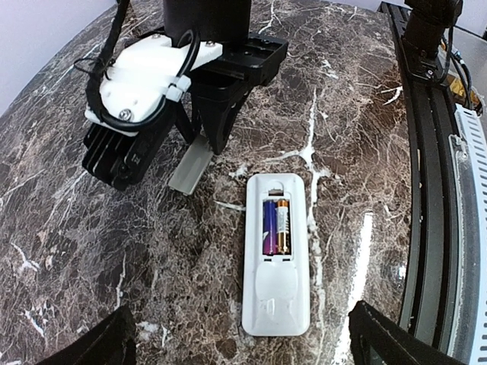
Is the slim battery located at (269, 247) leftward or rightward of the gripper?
right

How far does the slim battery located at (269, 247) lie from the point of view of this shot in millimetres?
189

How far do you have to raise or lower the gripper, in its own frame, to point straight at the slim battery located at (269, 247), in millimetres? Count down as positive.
33

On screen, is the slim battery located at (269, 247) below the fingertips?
no

